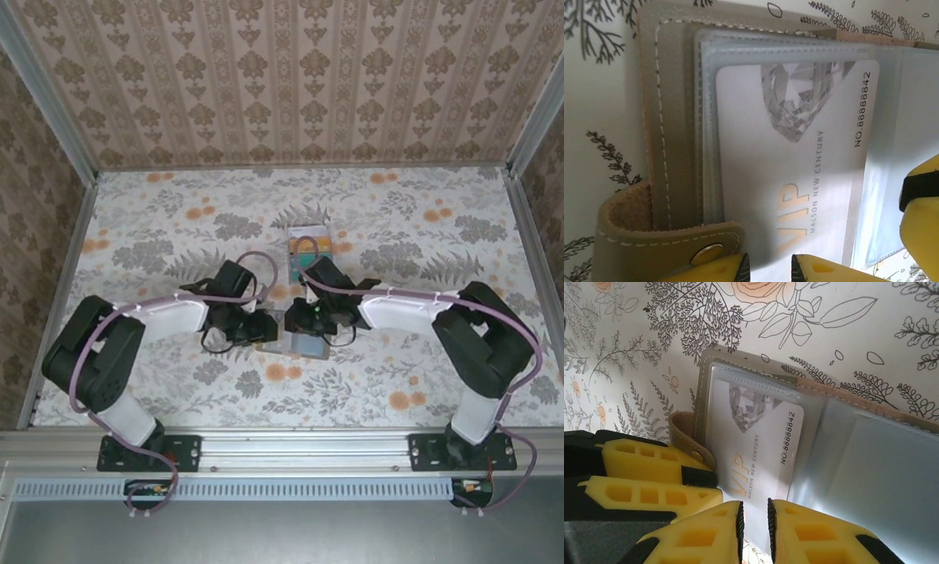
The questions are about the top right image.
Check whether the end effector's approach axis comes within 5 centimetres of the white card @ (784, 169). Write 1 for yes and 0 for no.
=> 1
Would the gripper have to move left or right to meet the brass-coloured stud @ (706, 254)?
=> Left.
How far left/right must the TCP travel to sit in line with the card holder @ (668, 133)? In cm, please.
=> 2.5 centimetres to the left.
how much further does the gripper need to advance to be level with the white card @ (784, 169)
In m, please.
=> 0.007 metres.
